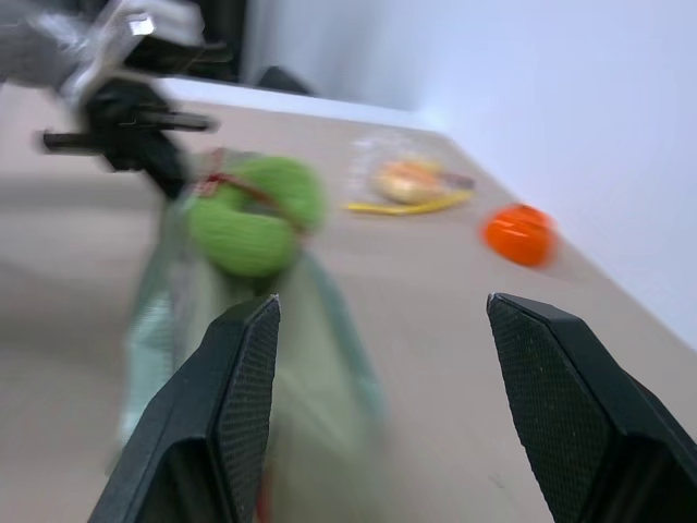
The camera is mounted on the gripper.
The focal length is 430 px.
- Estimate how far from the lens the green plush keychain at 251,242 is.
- 22.1 centimetres
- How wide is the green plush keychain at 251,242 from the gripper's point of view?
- 5.9 centimetres
